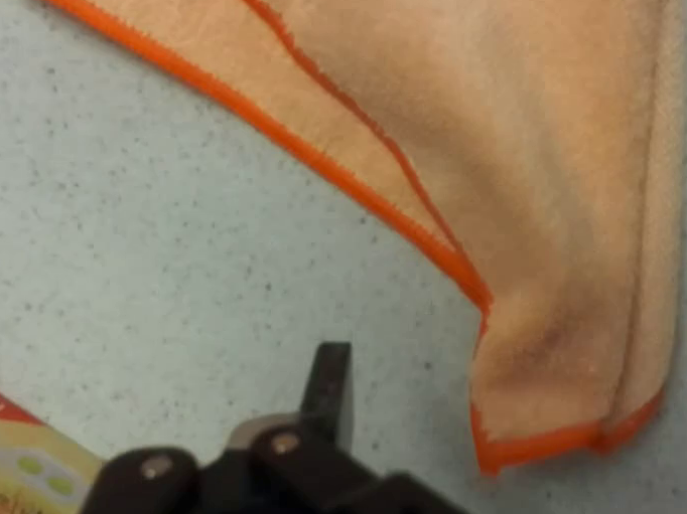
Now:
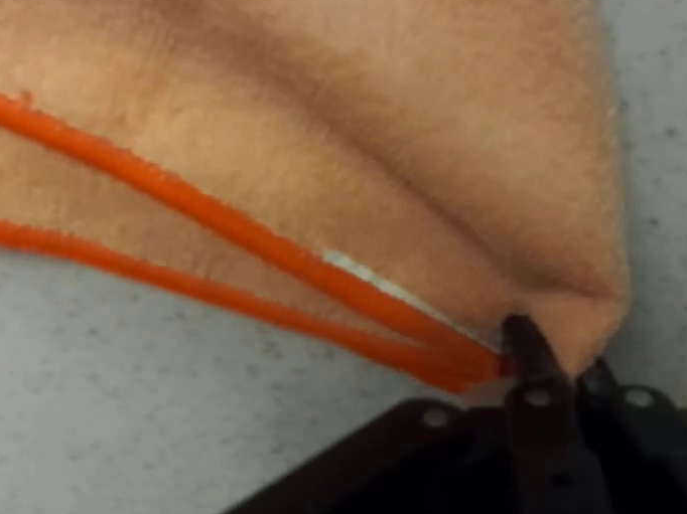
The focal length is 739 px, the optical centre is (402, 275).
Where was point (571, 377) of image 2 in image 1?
on the gripper
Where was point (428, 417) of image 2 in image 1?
on the gripper
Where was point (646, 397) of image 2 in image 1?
on the gripper
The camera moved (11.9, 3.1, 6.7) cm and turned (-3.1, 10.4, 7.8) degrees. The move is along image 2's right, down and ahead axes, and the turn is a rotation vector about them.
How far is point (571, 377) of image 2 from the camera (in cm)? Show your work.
Same point in image 1: it moves with the camera, so can't triangulate
Estimated depth ≈ 15.0 cm
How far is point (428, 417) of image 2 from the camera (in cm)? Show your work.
Same point in image 1: it moves with the camera, so can't triangulate
Estimated depth ≈ 11.9 cm
